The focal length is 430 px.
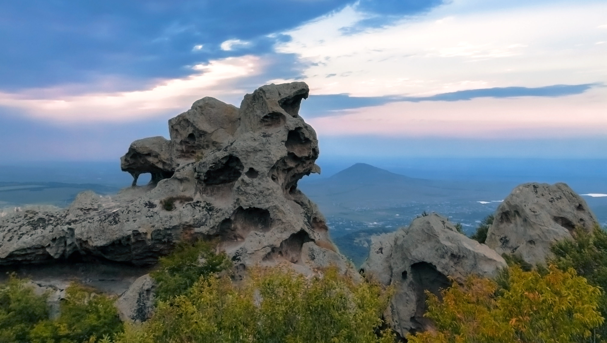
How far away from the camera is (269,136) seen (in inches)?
835

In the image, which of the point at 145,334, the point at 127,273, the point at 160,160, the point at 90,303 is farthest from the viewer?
the point at 160,160

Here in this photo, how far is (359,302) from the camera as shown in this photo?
9062 mm

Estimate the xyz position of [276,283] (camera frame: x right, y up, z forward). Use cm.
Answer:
(-57, -241, 930)

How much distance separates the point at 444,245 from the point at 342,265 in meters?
5.10

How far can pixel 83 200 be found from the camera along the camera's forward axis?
2216cm

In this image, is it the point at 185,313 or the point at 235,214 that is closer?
the point at 185,313

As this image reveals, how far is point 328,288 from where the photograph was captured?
29.3 feet

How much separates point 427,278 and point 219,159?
11.3 meters

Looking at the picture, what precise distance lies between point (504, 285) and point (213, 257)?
38.1 ft

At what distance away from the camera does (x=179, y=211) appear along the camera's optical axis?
20.2m

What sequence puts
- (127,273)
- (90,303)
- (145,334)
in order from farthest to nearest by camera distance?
(127,273) > (90,303) > (145,334)

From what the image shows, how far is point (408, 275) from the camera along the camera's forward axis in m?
20.9

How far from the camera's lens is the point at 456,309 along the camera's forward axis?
10.8m

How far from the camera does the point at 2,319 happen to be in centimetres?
1636

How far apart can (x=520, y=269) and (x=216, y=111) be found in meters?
18.1

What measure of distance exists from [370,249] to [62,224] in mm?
16173

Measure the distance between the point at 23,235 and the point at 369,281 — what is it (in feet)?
54.0

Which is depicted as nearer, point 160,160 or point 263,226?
point 263,226

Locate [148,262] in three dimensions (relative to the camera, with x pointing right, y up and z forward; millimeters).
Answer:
(-7375, -4339, 20594)

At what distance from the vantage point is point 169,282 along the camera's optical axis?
1677cm

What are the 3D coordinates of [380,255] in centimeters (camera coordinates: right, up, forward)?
(426, -464, 2408)

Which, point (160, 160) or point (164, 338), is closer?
point (164, 338)
